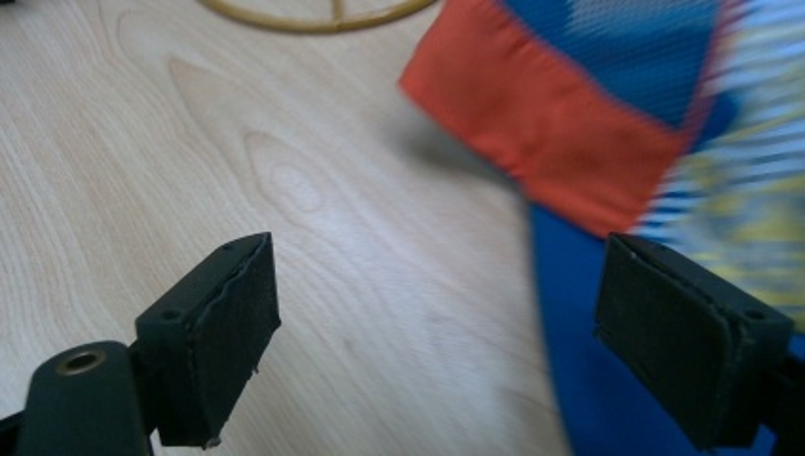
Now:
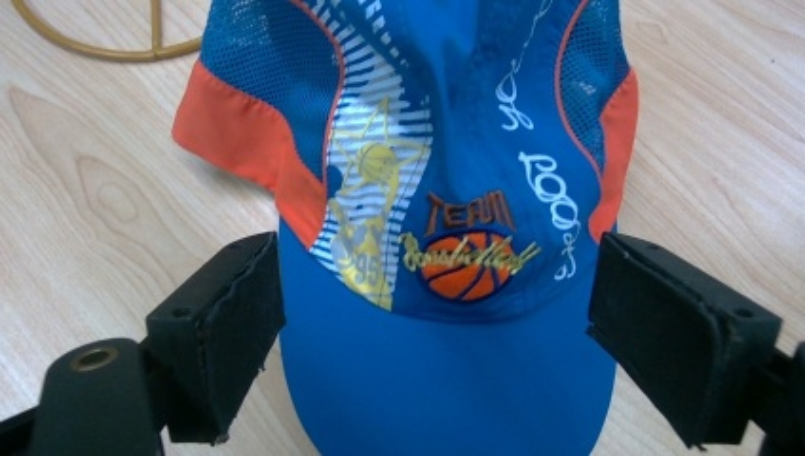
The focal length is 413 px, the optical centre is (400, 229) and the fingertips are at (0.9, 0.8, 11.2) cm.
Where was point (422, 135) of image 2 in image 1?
out of view
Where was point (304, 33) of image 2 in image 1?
out of view
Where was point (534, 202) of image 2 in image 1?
out of view
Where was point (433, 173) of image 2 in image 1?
out of view
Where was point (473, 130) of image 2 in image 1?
out of view
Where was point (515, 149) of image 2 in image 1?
out of view
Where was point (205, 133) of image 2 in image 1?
[453, 82]
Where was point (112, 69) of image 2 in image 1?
[286, 41]
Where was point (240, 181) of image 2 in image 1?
[461, 164]
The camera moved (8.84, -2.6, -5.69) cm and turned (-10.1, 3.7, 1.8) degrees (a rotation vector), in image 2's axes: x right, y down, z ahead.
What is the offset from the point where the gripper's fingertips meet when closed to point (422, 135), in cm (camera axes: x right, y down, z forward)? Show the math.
Same point in image 1: out of view, so can't triangulate
Estimated depth ≈ 13.5 cm
Right of the camera = (x − centre x) × depth ÷ focal length = (422 − 400) × 13.5 ÷ 413 = 0.7 cm
Down from the camera = (y − centre y) × depth ÷ focal length = (135 − 229) × 13.5 ÷ 413 = -3.1 cm
Offset = (right, down, depth) − fingertips = (0.7, -3.1, 13.5) − (0.9, 0.8, 11.2) = (-0.2, -3.9, 2.3) cm
Between the fingers? no
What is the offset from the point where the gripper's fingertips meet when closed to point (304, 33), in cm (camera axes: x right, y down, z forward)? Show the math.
Same point in image 1: out of view, so can't triangulate
Estimated depth ≈ 14.1 cm
Right of the camera = (x − centre x) × depth ÷ focal length = (304 − 400) × 14.1 ÷ 413 = -3.3 cm
Down from the camera = (y − centre y) × depth ÷ focal length = (33 − 229) × 14.1 ÷ 413 = -6.7 cm
Offset = (right, down, depth) − fingertips = (-3.3, -6.7, 14.1) − (0.9, 0.8, 11.2) = (-4.2, -7.5, 2.9) cm
Between the fingers? no
